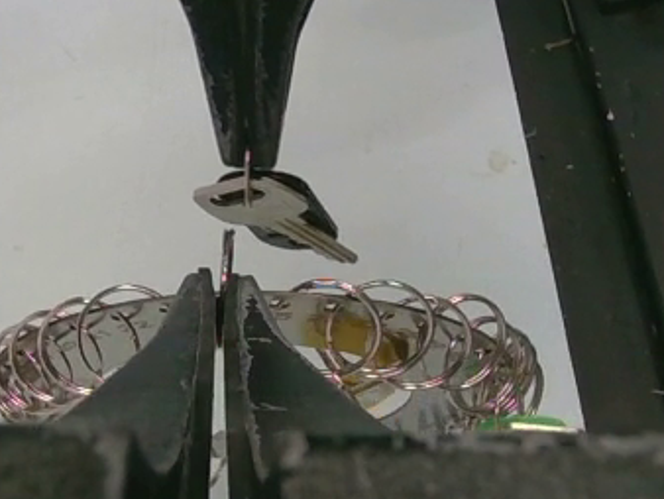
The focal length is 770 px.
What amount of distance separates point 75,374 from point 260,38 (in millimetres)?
98

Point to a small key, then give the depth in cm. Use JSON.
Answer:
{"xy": [272, 213], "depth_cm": 17.1}

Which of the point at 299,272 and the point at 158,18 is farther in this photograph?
the point at 158,18

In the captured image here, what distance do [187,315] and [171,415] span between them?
37mm

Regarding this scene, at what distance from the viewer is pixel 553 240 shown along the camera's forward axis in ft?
1.33

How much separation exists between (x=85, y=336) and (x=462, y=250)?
10.54 inches

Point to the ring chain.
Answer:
(85, 342)

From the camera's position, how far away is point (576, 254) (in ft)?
1.31

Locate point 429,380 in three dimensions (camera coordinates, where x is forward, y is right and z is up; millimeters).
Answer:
(201, 24, -33)

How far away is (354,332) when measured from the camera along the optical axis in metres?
0.18

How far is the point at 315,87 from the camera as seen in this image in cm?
48.1

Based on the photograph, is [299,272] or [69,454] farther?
[299,272]

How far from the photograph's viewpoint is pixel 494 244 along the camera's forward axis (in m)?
0.41

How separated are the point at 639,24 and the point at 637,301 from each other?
158 millimetres

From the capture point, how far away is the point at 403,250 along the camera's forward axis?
0.42 m

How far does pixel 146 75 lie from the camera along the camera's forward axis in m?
0.52

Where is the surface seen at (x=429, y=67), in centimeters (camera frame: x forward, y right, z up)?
(46.8, 5.8, 11.0)

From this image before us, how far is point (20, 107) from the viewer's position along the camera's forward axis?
21.52 inches
